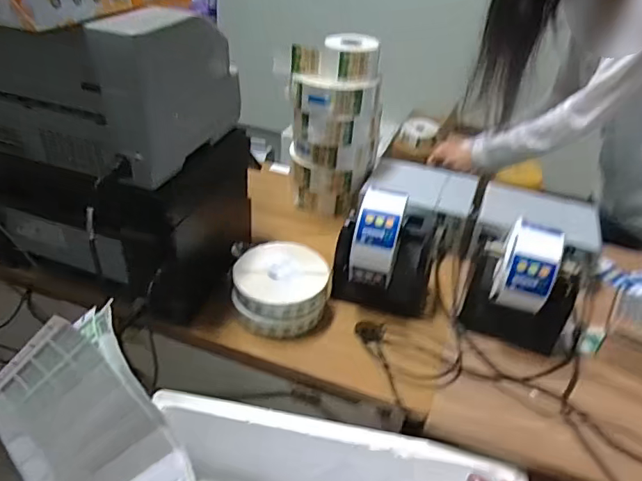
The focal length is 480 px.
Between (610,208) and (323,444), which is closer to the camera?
(323,444)

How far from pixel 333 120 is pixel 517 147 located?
1.366 ft

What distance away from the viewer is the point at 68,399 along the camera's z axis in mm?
357

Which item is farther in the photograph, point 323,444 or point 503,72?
point 503,72

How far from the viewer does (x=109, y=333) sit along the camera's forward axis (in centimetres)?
34.4

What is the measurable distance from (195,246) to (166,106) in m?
0.213

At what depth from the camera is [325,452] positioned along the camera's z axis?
31.22 inches

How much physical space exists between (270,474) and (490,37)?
98.7 centimetres

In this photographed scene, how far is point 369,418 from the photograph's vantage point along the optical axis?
2.824 ft

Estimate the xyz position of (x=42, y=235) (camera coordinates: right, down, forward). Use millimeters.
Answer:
(-474, -9, 808)

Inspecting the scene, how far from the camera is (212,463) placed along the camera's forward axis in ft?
2.429

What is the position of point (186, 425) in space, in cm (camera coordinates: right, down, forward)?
(-20.4, 28.0, 71.5)

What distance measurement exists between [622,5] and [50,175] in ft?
3.480

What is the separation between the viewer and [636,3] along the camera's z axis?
0.917m

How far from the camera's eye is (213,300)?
78.8cm

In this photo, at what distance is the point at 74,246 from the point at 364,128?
583 mm

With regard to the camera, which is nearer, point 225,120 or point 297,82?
point 225,120

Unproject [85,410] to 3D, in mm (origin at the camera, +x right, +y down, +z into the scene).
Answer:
(-176, 127, 352)

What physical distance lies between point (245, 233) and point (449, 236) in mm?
396

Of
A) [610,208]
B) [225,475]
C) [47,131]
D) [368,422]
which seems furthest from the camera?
[610,208]

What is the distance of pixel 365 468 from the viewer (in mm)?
804

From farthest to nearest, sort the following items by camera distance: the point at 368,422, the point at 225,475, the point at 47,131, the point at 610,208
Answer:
the point at 610,208
the point at 368,422
the point at 225,475
the point at 47,131

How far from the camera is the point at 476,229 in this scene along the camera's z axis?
0.964 metres
